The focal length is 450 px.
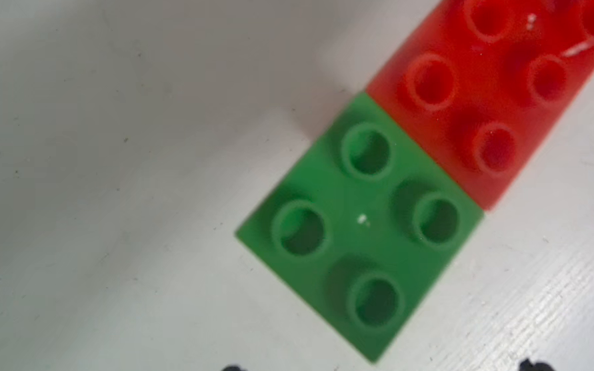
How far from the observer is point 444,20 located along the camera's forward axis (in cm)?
7.7

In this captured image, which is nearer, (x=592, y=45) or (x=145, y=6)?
(x=592, y=45)

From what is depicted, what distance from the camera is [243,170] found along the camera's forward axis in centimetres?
21.1

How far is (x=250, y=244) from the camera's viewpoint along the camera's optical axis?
0.255ft

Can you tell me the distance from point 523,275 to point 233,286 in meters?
0.138

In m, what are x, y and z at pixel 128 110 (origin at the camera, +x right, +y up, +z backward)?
(-0.070, 0.032, -0.211)

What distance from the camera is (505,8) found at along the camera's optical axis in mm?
74

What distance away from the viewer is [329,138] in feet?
0.253

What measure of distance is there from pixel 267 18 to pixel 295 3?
0.015m

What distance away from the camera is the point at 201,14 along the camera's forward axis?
0.694 ft

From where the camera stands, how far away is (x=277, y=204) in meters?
0.077

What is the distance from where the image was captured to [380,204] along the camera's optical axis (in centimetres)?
7.6

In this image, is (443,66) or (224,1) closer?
(443,66)

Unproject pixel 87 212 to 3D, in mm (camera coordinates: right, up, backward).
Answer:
(-84, -9, -211)

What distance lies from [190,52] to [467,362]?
18.6cm

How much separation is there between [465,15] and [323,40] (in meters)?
0.144

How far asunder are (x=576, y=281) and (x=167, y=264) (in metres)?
0.195

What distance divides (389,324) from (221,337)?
14.7 cm

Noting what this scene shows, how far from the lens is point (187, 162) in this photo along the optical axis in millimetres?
211

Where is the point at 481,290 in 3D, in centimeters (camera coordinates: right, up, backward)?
(9.0, -4.8, -21.1)

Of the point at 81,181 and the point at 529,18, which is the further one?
the point at 81,181
